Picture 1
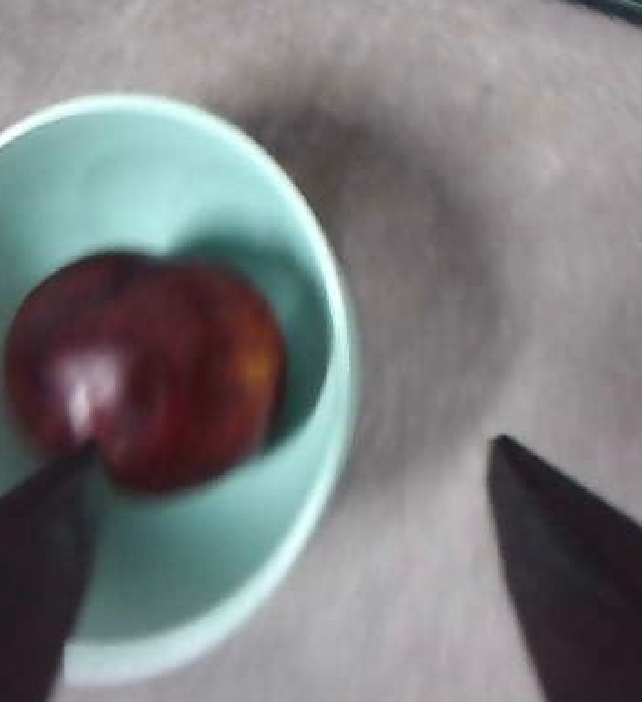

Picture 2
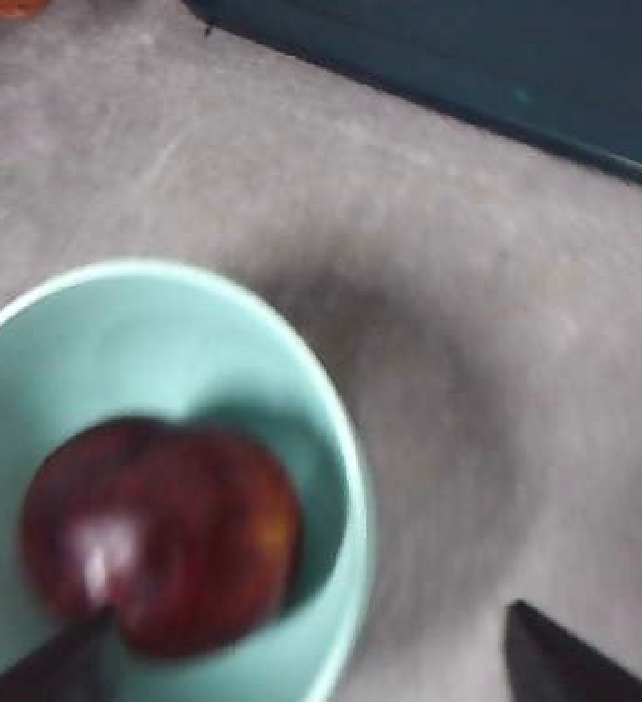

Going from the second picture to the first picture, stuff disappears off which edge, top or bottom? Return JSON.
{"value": "top"}

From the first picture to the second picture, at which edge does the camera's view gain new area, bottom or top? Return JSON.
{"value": "top"}

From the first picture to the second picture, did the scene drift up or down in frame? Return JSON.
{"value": "down"}

